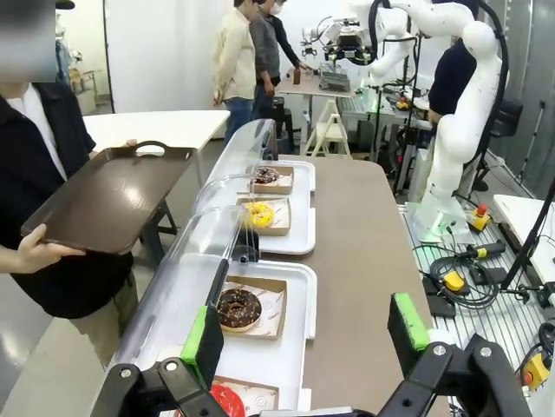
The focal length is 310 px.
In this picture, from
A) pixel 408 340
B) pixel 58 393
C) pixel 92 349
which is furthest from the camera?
pixel 92 349

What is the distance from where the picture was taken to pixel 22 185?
0.473 meters

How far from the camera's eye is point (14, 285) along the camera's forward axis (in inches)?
63.83

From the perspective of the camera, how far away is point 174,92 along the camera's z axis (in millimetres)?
2750

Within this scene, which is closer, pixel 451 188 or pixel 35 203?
pixel 35 203

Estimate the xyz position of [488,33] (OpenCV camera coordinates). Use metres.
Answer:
(0.625, -0.527, 0.662)

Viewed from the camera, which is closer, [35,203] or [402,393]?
[402,393]

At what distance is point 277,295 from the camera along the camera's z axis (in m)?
0.608

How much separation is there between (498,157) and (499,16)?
1822mm

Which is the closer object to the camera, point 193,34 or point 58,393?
point 58,393

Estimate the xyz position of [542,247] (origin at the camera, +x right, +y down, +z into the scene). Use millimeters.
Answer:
(957, 124, 833)

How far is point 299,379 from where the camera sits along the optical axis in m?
0.455

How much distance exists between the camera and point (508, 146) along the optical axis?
9.777 ft

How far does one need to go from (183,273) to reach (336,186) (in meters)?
0.549

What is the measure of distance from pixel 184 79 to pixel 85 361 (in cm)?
252.5

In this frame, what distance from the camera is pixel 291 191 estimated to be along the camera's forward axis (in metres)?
0.924

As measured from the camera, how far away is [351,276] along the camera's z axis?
663mm

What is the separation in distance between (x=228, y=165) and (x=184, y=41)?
8.088ft

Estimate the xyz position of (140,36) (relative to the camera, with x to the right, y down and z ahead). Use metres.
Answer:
(-1.149, -1.487, 2.186)

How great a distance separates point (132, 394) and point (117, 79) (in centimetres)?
274.8

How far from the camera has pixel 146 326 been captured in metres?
0.514

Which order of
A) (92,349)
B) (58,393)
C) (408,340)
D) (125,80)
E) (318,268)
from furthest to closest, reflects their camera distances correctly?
(125,80)
(92,349)
(58,393)
(318,268)
(408,340)

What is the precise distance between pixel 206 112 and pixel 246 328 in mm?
1355
